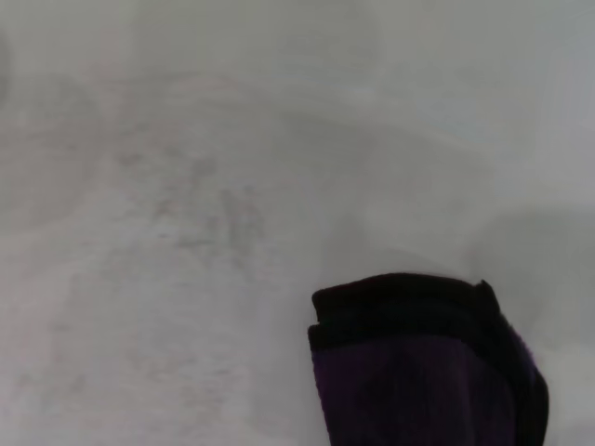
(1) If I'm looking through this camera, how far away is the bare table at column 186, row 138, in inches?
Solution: That's 9.4 inches.
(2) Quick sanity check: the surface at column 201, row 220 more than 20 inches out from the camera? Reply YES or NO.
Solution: NO
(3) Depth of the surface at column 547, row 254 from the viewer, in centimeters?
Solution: I'd estimate 24.1 centimeters.
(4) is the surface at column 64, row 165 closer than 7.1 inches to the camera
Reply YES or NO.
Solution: NO
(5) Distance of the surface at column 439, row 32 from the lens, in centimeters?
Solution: Somewhere near 25.3 centimeters.
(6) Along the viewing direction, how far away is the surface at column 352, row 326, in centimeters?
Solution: It's about 22.7 centimeters away.
